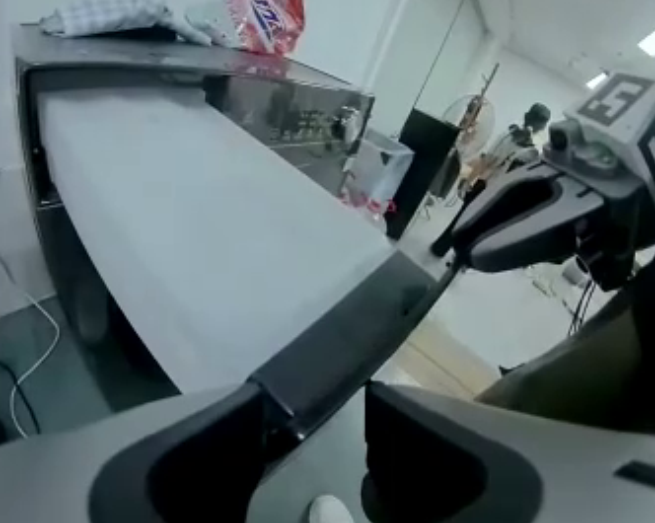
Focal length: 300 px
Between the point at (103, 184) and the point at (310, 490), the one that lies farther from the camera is the point at (310, 490).
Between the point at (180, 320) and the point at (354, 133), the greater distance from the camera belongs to the point at (354, 133).
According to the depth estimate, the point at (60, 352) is 692 mm from the camera.
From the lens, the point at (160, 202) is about 139 mm away.
